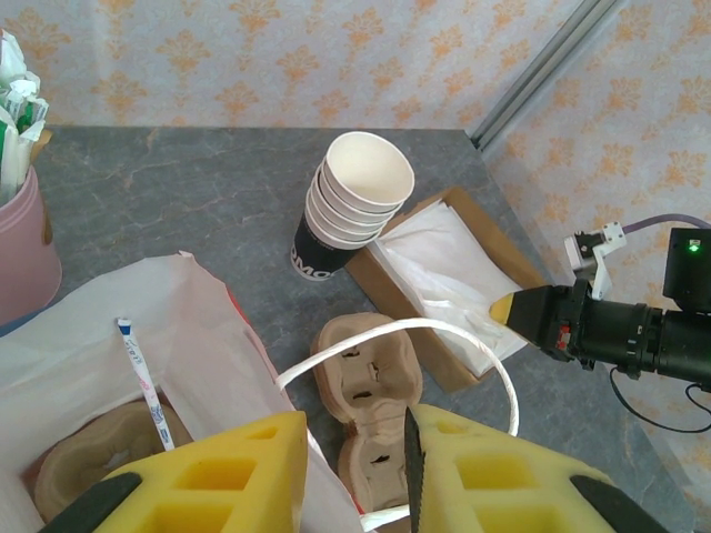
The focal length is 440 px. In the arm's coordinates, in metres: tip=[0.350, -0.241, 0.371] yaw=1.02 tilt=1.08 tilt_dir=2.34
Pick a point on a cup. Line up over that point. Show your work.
Cup: at (369, 172)
Where the gripper would land: (181, 517)
Error right in the picture ≈ 0.106 m
Error up in the picture ≈ 0.302 m
Picture right, in the arm's axes = (cos(yaw), sin(yaw)) = (cos(1.02), sin(1.02)) = (0.523, 0.852)
Picture up, in the arm's axes = (-sin(yaw), cos(yaw)) = (-0.852, 0.523)
Move = error right × picture right + error up × picture up = 0.106 × (0.523, 0.852) + 0.302 × (-0.852, 0.523) = (-0.202, 0.248) m
New position = tip + move = (0.350, -0.241) + (-0.202, 0.248) = (0.148, 0.007) m
Distance to move = √((-0.202)² + 0.248²) = 0.320 m
Already lined up (within 0.02 m)? 0.320 ≥ 0.02, so no
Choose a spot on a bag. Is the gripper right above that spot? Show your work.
Bag: at (64, 365)
Where the gripper would land: (181, 517)
Error right in the picture ≈ -0.084 m
Error up in the picture ≈ 0.048 m
Picture right, in the arm's axes = (cos(yaw), sin(yaw)) = (cos(1.02), sin(1.02)) = (0.523, 0.852)
Picture up, in the arm's axes = (-sin(yaw), cos(yaw)) = (-0.852, 0.523)
Move = error right × picture right + error up × picture up = -0.084 × (0.523, 0.852) + 0.048 × (-0.852, 0.523) = (-0.085, -0.046) m
New position = tip + move = (0.350, -0.241) + (-0.085, -0.046) = (0.265, -0.287) m
Distance to move = √((-0.085)² + (-0.046)²) = 0.097 m
Lined up (within 0.02 m)? 0.097 ≥ 0.02, so no
